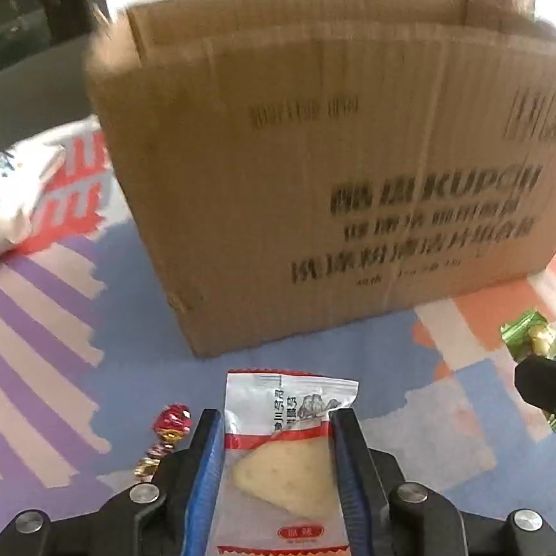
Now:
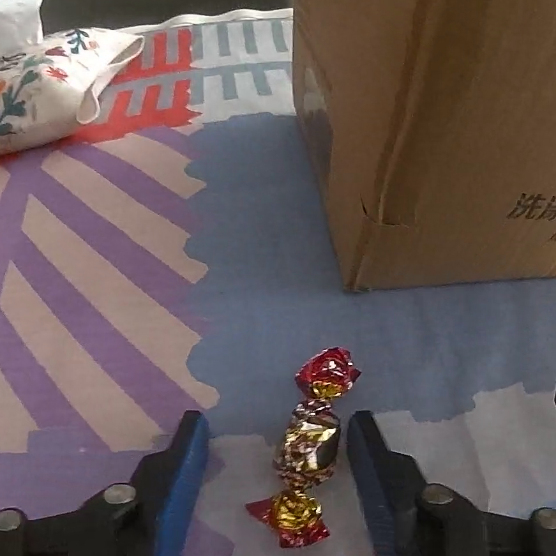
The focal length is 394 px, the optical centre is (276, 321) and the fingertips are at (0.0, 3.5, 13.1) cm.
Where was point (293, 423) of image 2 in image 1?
[146, 461]
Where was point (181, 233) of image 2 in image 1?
[86, 327]
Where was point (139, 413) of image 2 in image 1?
[62, 461]
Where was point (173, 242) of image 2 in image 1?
[81, 336]
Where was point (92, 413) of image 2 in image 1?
[34, 464]
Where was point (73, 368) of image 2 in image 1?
[21, 434]
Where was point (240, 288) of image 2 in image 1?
[124, 366]
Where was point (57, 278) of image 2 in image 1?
[7, 369]
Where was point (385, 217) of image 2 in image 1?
[185, 305]
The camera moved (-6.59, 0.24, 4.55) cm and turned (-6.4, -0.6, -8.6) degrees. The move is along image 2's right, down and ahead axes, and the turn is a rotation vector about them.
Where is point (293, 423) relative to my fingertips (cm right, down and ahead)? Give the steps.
In image 1: (146, 461)
Lens distortion: too large to triangulate
Depth ≈ 11.1 cm
Right of the camera = (x - centre x) · depth / focal length = (293 - 276) · 11.1 / 394 = 0.5 cm
Down from the camera = (y - centre y) · depth / focal length = (423 - 321) · 11.1 / 394 = 2.9 cm
Offset = (right, down, depth) - fingertips = (0.5, 2.9, 11.1) - (0.0, 3.5, 13.1) = (0.5, -0.6, -2.0) cm
Would the fingertips close on that exact spot? maybe
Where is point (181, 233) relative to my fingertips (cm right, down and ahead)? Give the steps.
In image 1: (86, 327)
Lens distortion: too large to triangulate
Depth ≈ 16.9 cm
Right of the camera ≈ -4.3 cm
Down from the camera ≈ -3.9 cm
Offset = (right, down, depth) - fingertips = (-4.3, -3.9, 16.9) - (0.0, 3.5, 13.1) = (-4.3, -7.4, 3.8) cm
Would the fingertips close on that exact spot? no
